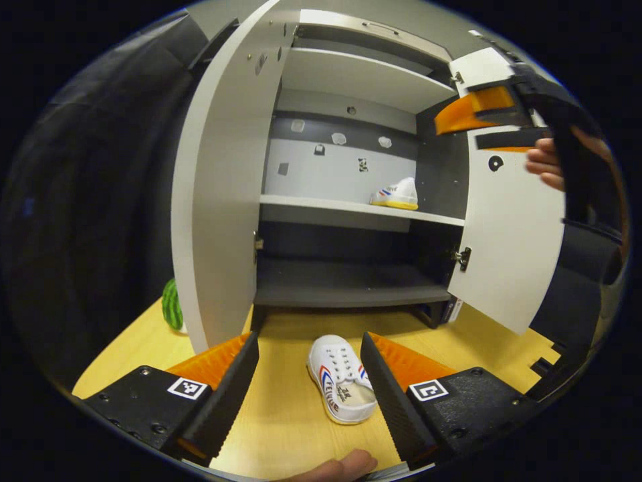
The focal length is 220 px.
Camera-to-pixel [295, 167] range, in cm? 60.4 centimeters, roughly.
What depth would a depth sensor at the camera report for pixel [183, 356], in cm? Somewhere near 27.0 centimeters.
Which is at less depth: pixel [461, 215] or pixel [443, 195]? Pixel [461, 215] is nearer.
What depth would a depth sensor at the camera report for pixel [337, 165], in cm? Roughly 62.1 centimeters.
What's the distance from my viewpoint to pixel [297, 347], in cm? I'd estimate 36.8 centimeters.
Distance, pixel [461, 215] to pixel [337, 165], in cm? Just about 39.7 centimeters.
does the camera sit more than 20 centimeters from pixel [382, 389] No.
